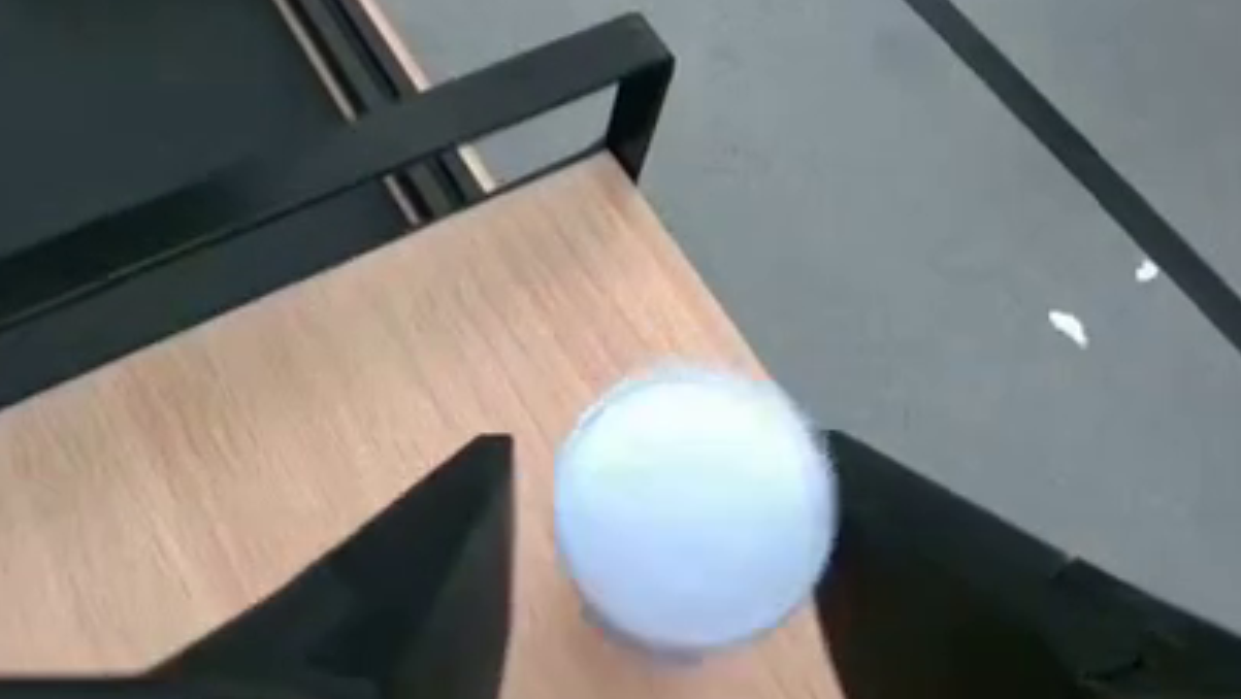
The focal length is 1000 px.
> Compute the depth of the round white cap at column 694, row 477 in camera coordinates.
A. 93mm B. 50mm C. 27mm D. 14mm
A
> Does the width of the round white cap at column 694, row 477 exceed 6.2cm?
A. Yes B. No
B
